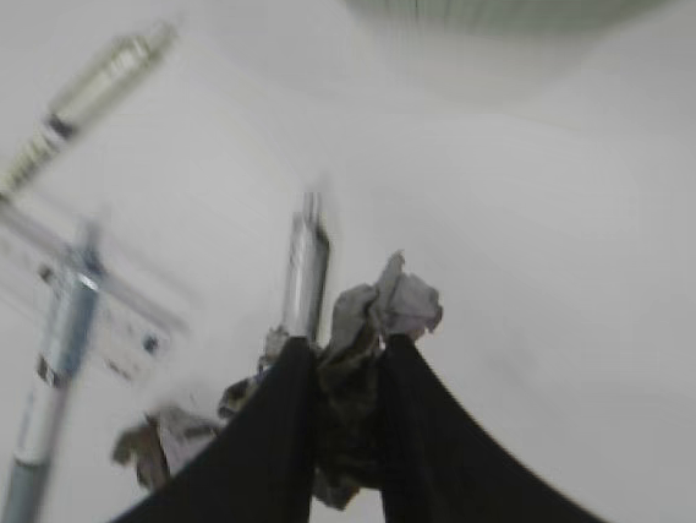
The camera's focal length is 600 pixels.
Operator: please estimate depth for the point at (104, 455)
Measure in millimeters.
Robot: 257 millimeters.
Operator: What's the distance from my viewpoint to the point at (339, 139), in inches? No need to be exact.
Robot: 10 inches.
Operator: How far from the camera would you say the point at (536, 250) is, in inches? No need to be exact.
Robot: 9 inches.
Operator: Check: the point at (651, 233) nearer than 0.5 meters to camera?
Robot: Yep.
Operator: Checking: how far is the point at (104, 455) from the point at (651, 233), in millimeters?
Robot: 238 millimeters.
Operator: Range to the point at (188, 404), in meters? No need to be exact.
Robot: 0.25 meters.
